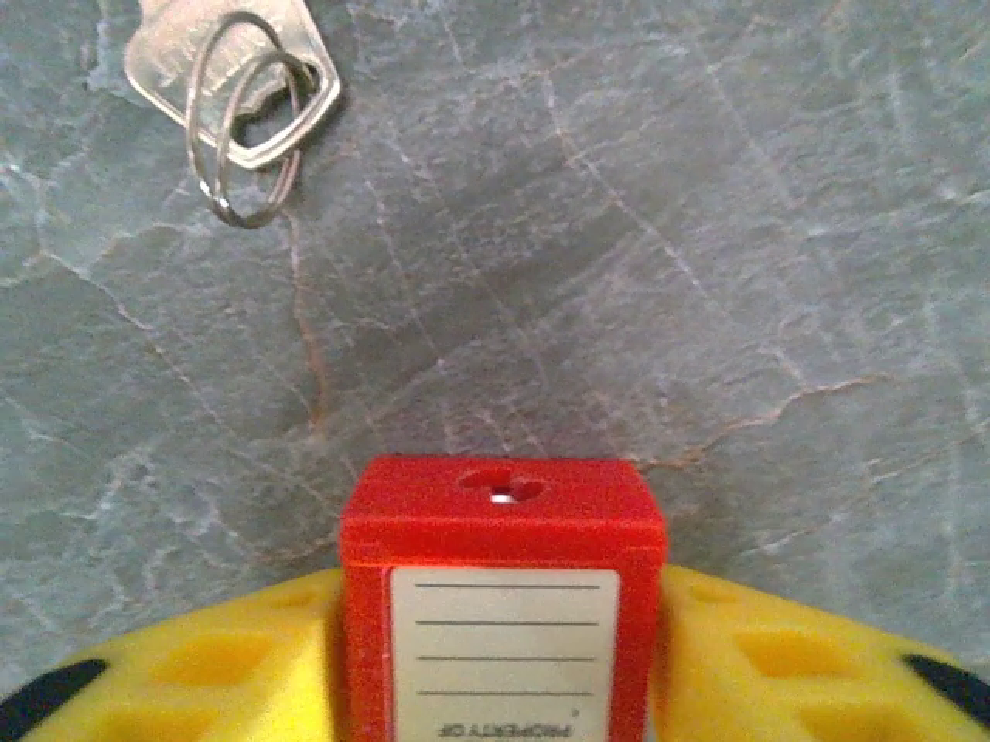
In the camera image, which one lacks the other on its right side: the small metal key at pixel column 234, row 70 or the red padlock at pixel column 503, row 605?

The red padlock

Turned upside down by a half turn, would the image show the small metal key at pixel column 234, row 70 in its left half?

No

